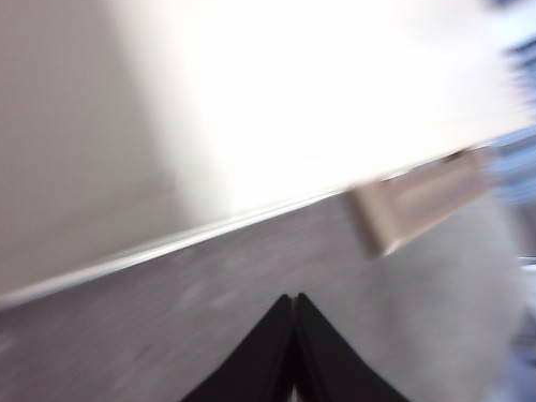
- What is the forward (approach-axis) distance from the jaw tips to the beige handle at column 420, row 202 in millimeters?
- about 79 millimetres
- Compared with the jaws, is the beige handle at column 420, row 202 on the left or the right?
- right
